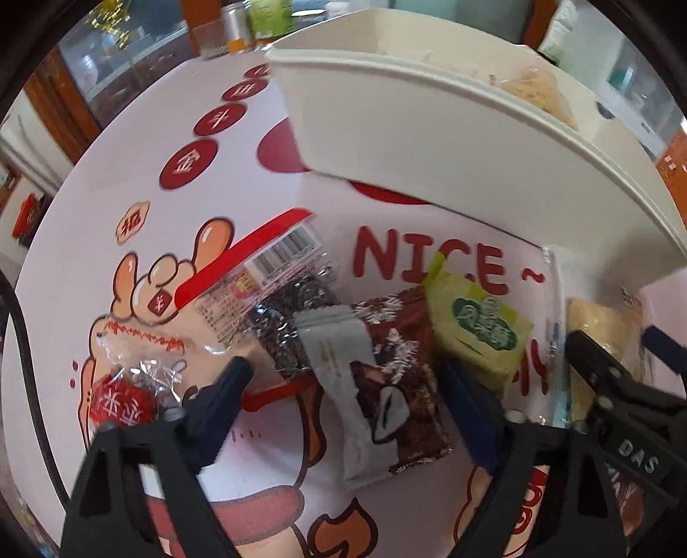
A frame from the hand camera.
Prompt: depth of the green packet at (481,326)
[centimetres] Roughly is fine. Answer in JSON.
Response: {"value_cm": 10}

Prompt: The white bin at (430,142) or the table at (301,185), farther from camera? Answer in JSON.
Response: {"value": "table"}

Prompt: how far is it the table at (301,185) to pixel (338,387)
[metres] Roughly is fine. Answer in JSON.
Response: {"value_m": 0.12}

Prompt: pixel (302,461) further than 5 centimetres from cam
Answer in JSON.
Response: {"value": true}

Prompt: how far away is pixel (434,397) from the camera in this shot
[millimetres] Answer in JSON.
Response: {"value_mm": 93}

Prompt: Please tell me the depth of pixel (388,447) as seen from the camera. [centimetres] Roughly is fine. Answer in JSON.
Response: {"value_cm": 8}

